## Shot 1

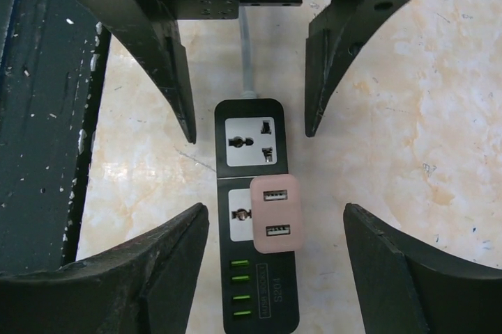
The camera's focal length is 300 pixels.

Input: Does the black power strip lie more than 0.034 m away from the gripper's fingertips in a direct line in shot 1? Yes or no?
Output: Yes.
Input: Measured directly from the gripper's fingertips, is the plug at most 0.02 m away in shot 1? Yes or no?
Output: Yes.
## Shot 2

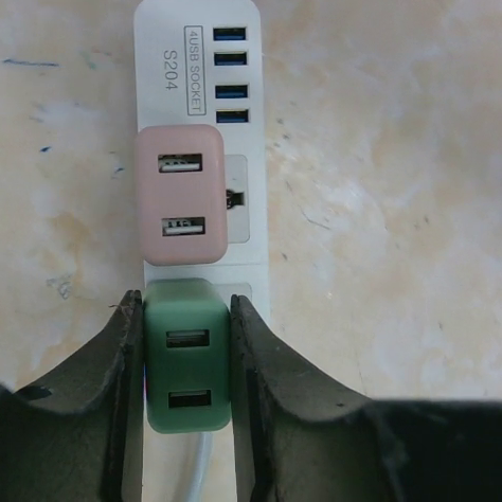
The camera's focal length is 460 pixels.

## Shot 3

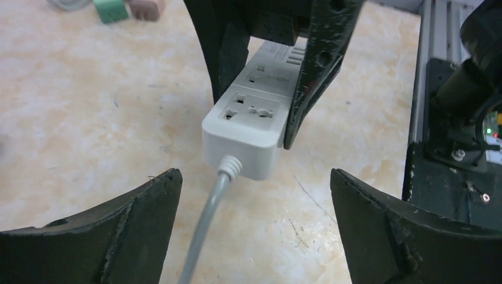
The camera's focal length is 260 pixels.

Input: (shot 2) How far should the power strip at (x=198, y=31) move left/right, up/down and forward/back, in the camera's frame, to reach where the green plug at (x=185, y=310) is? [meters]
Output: 0.004 m left; 0.099 m down; 0.042 m back.
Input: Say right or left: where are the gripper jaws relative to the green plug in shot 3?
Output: Right.
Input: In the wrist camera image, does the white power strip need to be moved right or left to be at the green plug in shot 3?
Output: Left.
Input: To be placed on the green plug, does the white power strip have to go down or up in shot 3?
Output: Up.
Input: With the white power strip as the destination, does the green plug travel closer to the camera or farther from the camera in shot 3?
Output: Closer.
